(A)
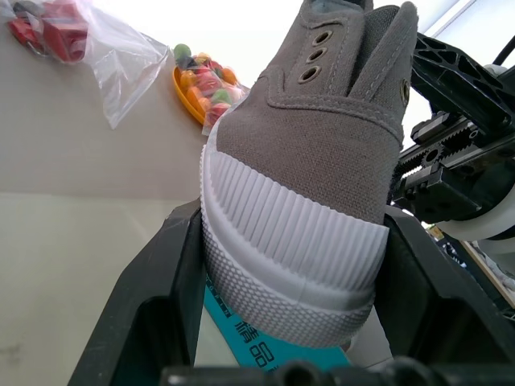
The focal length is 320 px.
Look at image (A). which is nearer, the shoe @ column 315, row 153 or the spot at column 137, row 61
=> The shoe @ column 315, row 153.
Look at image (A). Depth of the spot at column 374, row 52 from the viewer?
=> About 3.3in.
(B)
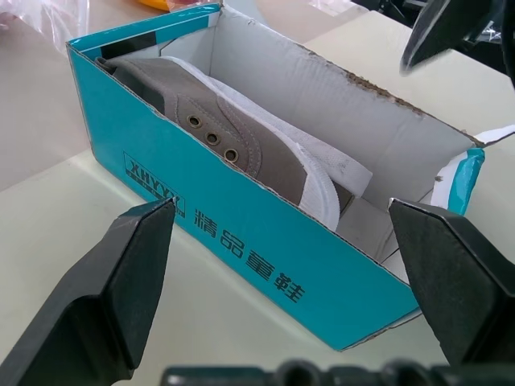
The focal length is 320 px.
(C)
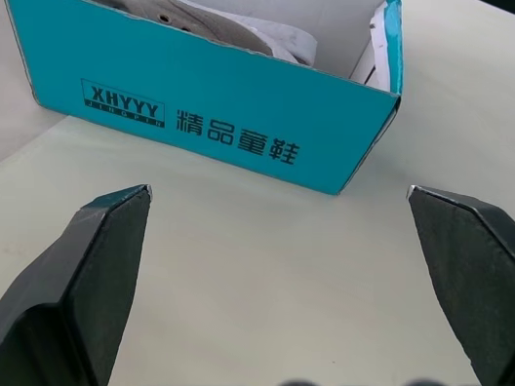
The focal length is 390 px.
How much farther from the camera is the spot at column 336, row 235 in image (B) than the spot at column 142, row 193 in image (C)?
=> 1.4in.
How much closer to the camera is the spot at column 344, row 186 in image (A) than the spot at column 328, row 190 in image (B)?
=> 4.2in.
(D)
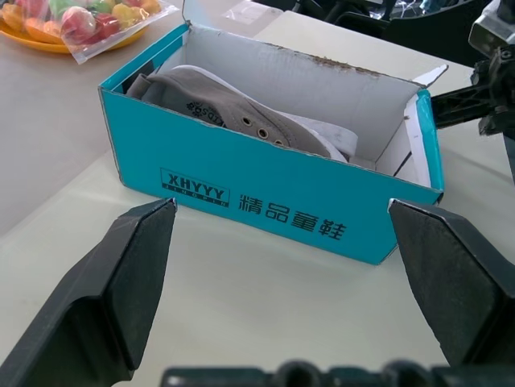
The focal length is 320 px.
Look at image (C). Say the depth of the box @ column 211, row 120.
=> About 9.0in.
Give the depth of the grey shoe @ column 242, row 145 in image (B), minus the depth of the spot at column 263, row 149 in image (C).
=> -1.9in.
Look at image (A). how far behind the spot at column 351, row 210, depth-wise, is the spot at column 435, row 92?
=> About 2.3in.
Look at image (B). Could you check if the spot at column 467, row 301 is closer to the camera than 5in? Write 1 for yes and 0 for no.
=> 1
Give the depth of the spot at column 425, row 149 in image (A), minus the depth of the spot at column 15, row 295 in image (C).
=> 4.6in.
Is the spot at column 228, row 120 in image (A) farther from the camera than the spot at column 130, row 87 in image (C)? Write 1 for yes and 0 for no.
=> 0
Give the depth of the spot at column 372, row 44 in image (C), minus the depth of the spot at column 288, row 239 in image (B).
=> 4.8in.
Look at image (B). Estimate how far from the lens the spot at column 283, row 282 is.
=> About 7.0in.
